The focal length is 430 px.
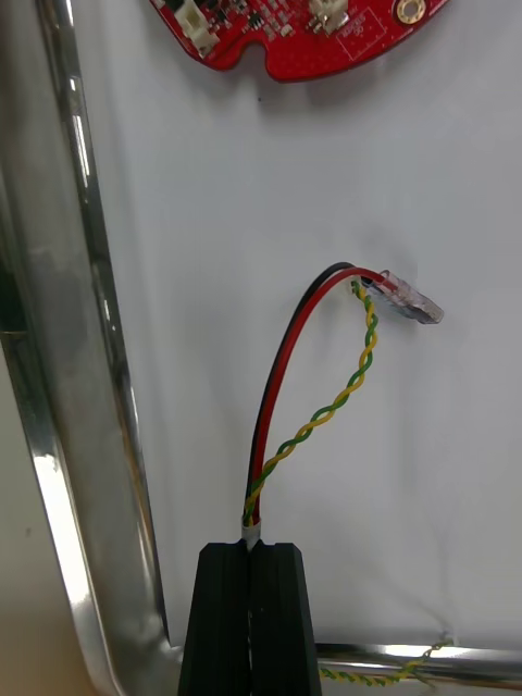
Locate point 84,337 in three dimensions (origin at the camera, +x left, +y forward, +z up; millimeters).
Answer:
(52, 132, 3)

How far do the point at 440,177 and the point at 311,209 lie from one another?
0.037m

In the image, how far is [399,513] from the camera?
0.507 ft

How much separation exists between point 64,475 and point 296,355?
0.081 metres

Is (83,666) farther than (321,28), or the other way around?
(83,666)

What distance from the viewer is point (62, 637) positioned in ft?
0.647

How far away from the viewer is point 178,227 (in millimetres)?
132

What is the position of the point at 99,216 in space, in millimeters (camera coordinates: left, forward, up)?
(47, 133, 41)

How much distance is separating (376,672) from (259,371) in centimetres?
13.3

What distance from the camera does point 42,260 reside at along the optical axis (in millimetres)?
117

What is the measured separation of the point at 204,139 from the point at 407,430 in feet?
0.367

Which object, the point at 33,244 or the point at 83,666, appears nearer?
the point at 33,244

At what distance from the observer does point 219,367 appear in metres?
0.145

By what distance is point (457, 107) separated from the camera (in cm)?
11.5

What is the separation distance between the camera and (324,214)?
12.7cm

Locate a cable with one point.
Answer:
[278, 381]

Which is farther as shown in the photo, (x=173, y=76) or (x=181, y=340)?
(x=181, y=340)

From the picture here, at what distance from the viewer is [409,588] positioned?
0.539ft
